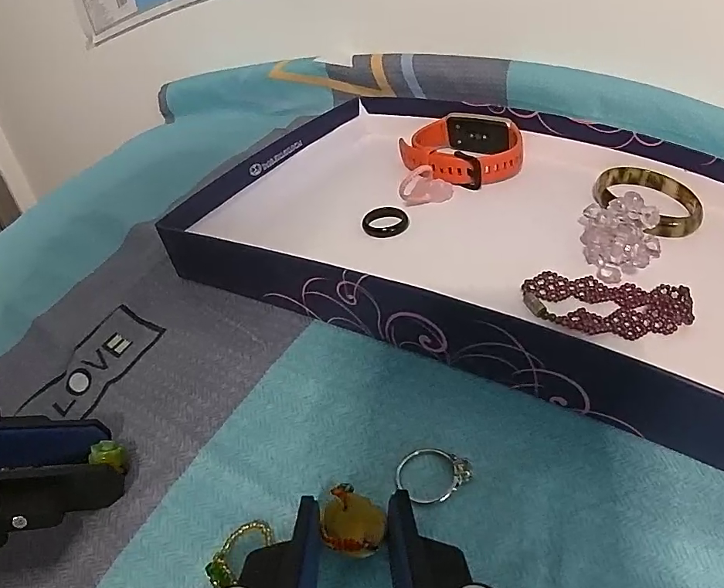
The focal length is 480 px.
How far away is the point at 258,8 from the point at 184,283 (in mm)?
357

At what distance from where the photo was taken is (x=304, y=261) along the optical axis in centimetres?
16.6

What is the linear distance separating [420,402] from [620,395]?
2.50 inches

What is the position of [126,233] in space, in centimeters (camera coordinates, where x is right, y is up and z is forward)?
(-15.7, 4.7, 29.1)

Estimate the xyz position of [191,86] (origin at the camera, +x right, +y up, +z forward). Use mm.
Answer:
(-200, 261, 511)

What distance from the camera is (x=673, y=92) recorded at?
0.27m

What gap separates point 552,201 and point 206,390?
190 mm

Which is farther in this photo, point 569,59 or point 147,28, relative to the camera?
point 147,28

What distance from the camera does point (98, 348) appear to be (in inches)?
7.86

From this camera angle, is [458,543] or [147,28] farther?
[147,28]

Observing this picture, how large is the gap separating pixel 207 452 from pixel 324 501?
0.05m

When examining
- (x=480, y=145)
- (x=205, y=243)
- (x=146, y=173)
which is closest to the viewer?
(x=205, y=243)

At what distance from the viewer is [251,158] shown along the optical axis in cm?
26.1

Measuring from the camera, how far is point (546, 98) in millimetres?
314

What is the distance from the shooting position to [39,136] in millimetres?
896

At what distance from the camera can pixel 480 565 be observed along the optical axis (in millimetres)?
104

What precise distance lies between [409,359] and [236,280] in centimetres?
8.6

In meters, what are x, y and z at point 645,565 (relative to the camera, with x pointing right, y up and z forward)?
(0.077, -0.067, 0.094)

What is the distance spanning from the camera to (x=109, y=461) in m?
0.14

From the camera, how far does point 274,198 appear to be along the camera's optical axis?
26.9 cm

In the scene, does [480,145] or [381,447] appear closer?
[381,447]

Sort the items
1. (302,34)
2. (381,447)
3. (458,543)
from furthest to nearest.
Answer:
(302,34), (381,447), (458,543)

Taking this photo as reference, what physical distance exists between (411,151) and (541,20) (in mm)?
171
